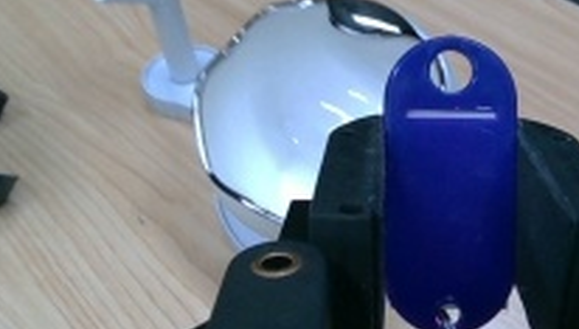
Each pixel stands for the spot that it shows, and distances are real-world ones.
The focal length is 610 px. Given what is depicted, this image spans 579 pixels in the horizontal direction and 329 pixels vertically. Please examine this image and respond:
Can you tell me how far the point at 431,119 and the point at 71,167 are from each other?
0.354 meters

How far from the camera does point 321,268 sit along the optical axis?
0.237 feet

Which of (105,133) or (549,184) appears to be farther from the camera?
(105,133)

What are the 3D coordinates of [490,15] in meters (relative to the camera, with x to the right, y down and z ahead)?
(0.158, -0.118, 0.460)

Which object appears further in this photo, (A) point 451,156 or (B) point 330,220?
(A) point 451,156

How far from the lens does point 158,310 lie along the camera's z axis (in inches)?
13.46

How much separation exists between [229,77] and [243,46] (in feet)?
0.060

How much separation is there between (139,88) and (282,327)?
0.410 meters

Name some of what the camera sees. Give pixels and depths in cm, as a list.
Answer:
- dark blue key tag [451, 186]: 10.1 cm

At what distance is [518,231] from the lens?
97mm

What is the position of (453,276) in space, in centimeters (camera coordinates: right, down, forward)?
(2.9, 2.0, 10.6)

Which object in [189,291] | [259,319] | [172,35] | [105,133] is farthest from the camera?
[105,133]

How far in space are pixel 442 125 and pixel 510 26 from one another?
0.392 m

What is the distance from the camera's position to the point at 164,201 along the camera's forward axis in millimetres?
388

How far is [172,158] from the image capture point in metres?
0.409

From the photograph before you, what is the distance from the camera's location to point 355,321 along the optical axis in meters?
0.080

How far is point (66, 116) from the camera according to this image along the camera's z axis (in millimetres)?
444

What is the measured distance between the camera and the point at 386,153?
10.3 centimetres
